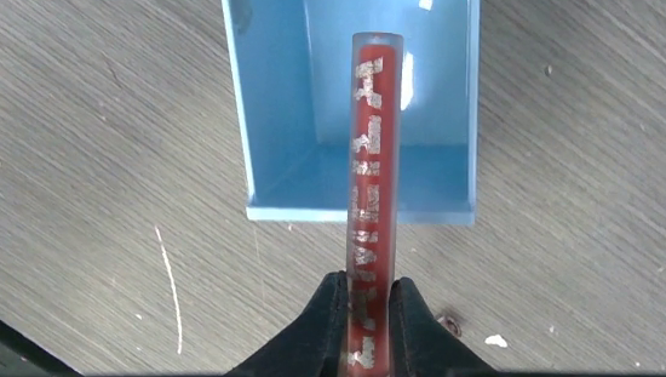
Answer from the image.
What's the camera depth reading for the point at (642, 95)? Roughly is fine.
8 inches
What's the camera depth reading for the point at (294, 116)? Roughly is fine.
8 inches
What's the camera depth reading for the point at (164, 29)? Roughly is fine.
10 inches
What's the camera depth reading for the point at (267, 223)? Roughly is fine.
10 inches
What's the camera depth reading for the point at (499, 29)? Roughly is fine.
8 inches
